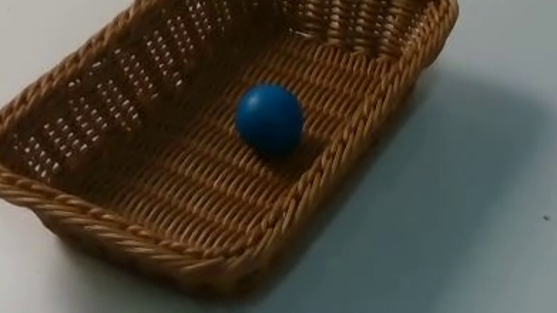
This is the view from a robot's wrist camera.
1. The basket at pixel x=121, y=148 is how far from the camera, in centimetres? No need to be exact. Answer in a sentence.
The z-distance from the camera to the basket at pixel x=121, y=148 is 57 cm.
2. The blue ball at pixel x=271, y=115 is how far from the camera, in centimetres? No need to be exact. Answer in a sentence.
The z-distance from the camera to the blue ball at pixel x=271, y=115 is 54 cm.
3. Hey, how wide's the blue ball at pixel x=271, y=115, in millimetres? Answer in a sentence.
The real-world width of the blue ball at pixel x=271, y=115 is close to 46 mm.
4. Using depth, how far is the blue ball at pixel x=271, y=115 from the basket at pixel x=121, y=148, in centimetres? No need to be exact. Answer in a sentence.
Measured point to point, the blue ball at pixel x=271, y=115 and the basket at pixel x=121, y=148 are 11 cm apart.
